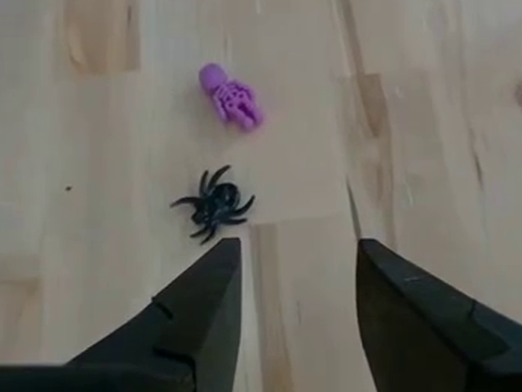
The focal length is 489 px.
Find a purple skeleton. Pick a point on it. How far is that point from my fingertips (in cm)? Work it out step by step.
Where the fingertips would meet: at (306, 267), depth ≈ 10.9 cm
Purple skeleton: at (232, 96), depth ≈ 21.1 cm
Ahead = object depth - fingertip depth = 21.1 - 10.9 = 10.2 cm
Right of the fingertips ≈ -2.2 cm
Down from the fingertips ≈ -5.7 cm
Total distance = √(ahead² + right² + down²) = √(10.2² + (-2.2)² + (-5.7)²) = 11.9 cm
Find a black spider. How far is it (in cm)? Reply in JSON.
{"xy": [209, 205], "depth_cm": 20.5}
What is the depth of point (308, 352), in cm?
18.7
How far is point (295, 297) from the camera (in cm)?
19.4
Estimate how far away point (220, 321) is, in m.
0.07
